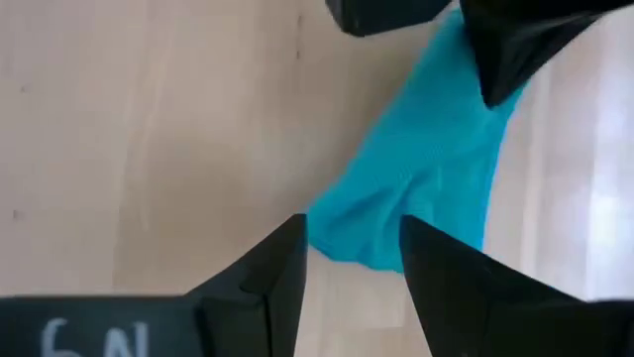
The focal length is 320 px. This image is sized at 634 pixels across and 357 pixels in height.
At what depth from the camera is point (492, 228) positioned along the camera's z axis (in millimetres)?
200

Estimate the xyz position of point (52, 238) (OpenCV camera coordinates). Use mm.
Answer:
(-103, 23, 123)

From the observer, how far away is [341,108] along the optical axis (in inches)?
6.47

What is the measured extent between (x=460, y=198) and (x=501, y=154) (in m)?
0.045

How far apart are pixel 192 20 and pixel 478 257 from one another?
14.3 cm

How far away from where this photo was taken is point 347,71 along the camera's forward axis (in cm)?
16.5

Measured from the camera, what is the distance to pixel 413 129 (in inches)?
6.61

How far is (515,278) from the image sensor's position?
0.064m

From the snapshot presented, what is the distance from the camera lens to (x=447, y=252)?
0.076m

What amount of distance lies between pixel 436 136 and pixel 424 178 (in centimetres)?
2.4

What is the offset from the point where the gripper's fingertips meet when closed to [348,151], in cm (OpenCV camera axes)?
(0.6, -3.3, 5.7)

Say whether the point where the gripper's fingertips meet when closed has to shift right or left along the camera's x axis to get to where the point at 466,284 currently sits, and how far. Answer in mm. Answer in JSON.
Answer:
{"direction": "right", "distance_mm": 20}

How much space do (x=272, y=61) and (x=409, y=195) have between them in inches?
3.88

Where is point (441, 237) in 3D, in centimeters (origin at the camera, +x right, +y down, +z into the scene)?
(3.3, 1.6, 8.5)

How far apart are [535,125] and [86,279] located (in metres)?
0.265

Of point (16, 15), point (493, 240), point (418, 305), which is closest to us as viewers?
point (418, 305)

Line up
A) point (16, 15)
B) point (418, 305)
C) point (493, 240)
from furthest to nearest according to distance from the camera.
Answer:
point (493, 240) > point (16, 15) > point (418, 305)

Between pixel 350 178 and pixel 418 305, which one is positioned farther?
pixel 350 178

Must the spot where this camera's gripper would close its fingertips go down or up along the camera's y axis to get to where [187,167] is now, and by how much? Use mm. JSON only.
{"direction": "up", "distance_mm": 24}

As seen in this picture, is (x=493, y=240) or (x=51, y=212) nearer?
(x=51, y=212)

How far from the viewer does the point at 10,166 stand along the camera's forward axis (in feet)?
0.389

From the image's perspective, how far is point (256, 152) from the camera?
0.150 meters

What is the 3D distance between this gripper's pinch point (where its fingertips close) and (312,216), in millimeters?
49

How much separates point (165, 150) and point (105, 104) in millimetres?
29

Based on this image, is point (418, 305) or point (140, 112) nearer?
point (418, 305)

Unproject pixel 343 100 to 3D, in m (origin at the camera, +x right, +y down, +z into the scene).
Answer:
(0.014, -0.040, 0.165)

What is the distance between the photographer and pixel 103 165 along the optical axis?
0.129 meters
